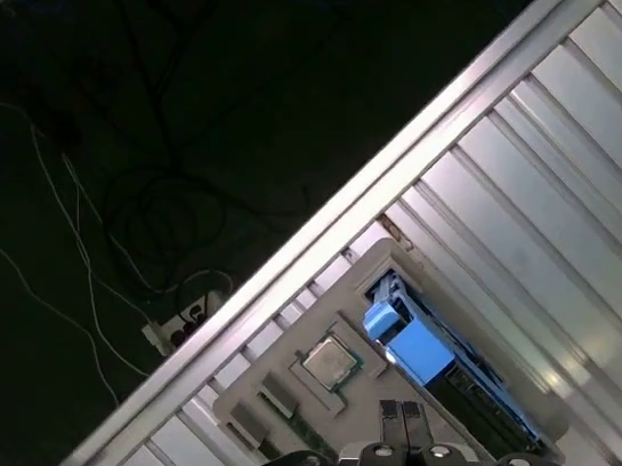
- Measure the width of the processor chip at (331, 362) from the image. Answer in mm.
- 35 mm
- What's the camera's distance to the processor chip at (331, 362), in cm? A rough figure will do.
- 35 cm
